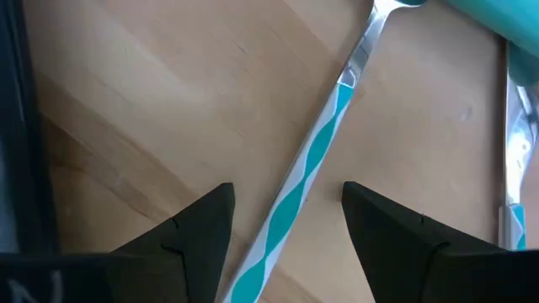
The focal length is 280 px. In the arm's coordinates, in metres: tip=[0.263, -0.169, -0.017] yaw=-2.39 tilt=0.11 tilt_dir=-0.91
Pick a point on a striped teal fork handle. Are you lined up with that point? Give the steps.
Striped teal fork handle: at (312, 160)
Spot straight below the gripper: (294, 196)
Error right in the image ~ 0.006 m
Error up in the image ~ 0.015 m
Image right, in the arm's axes = (cos(yaw), sin(yaw)) = (cos(-2.39), sin(-2.39)) = (-0.731, -0.683)
Image up, in the arm's axes = (-sin(yaw), cos(yaw)) = (0.683, -0.731)
Move = error right * image right + error up * image up = 0.006 * (-0.731, -0.683) + 0.015 * (0.683, -0.731) = (0.006, -0.015) m
Goal = tip + move = (0.263, -0.169) + (0.006, -0.015) = (0.269, -0.184) m
Distance to move = sqrt(0.006**2 + (-0.015)**2) = 0.016 m
Lined up (within 0.02 m)? 0.016 < 0.02, so yes
